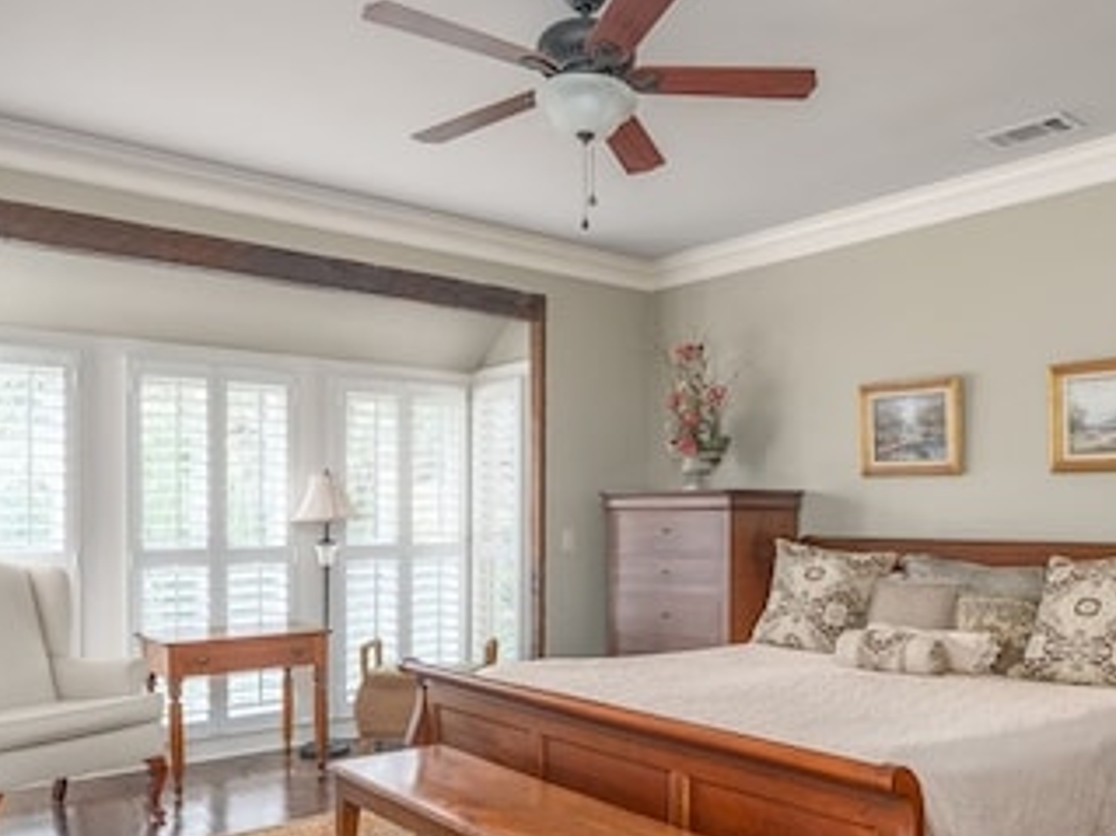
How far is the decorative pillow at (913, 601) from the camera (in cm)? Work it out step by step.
Opposite edges: (871, 598), (956, 606)
Physical size ≈ 34.8 cm
Apparent size = √((956 − 871)² + (606 − 598)²) = 85 px
Focal length ≈ 1030 px
Distance = focal length × physical size / apparent size = 1030 × 34.8 / 85 = 421.7 cm
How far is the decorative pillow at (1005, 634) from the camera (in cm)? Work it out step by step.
Opposite edges: (954, 619), (1034, 619)
Physical size ≈ 30.1 cm
Apparent size = 1034 − 954 = 80 px
Distance = focal length × physical size / apparent size = 1030 × 30.1 / 80 = 387.5 cm
